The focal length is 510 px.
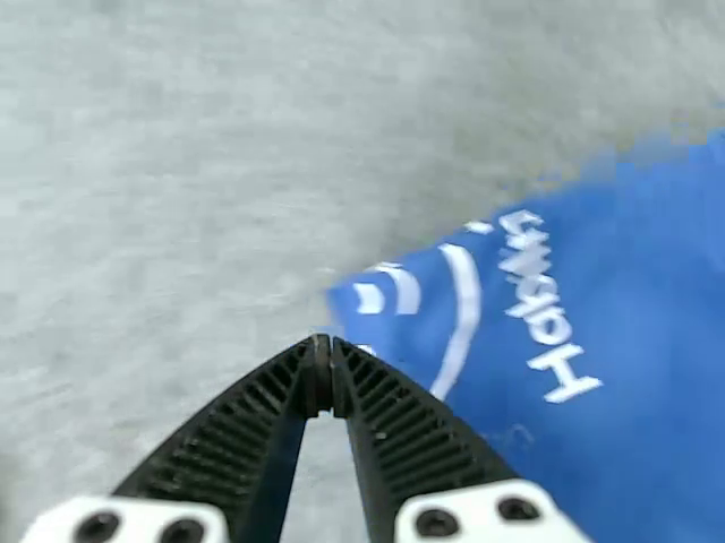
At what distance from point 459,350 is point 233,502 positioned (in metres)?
0.123

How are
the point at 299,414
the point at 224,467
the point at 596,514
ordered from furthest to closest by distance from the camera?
1. the point at 596,514
2. the point at 299,414
3. the point at 224,467

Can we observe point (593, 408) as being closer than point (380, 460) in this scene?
No

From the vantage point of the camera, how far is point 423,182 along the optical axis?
0.693 ft

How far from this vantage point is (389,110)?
21.3 cm

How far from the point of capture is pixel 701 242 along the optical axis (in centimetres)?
18.9

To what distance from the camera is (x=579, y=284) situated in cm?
18.9

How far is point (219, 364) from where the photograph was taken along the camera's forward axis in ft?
0.691

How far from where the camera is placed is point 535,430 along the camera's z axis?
0.184 meters

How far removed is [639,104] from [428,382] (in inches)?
5.77

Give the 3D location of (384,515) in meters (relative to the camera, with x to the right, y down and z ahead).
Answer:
(0.005, 0.038, 0.078)

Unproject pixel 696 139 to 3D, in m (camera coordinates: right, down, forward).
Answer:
(0.145, -0.053, 0.215)

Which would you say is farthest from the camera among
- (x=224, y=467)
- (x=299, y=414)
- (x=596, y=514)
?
(x=596, y=514)

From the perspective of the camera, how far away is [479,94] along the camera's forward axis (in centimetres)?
21.4

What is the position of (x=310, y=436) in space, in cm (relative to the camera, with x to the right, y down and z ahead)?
(-1.5, 6.9, 20.8)

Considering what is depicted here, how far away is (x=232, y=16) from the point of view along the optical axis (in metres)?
0.214

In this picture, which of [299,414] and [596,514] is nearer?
[299,414]

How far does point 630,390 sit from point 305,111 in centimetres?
16.3

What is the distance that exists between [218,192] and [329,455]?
0.381 ft

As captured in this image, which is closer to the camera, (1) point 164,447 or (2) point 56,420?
(1) point 164,447

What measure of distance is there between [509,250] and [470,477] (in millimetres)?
119

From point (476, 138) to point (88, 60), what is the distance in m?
0.165

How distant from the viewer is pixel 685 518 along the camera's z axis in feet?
0.595
